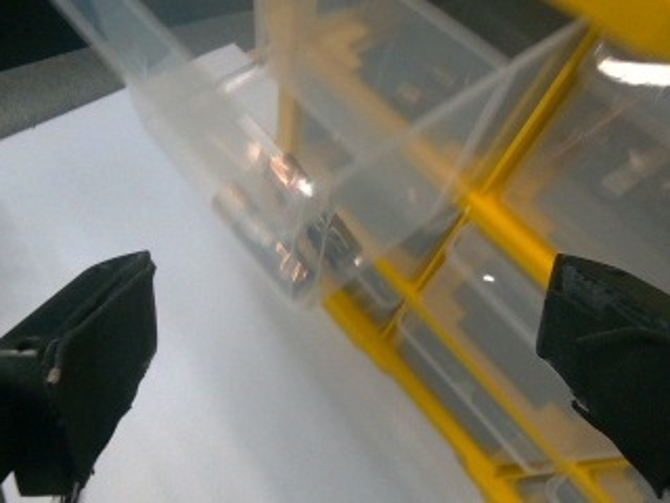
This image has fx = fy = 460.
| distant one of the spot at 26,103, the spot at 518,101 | The spot at 26,103. |
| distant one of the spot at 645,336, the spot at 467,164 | The spot at 467,164. |
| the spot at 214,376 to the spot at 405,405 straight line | 15.3 cm. |
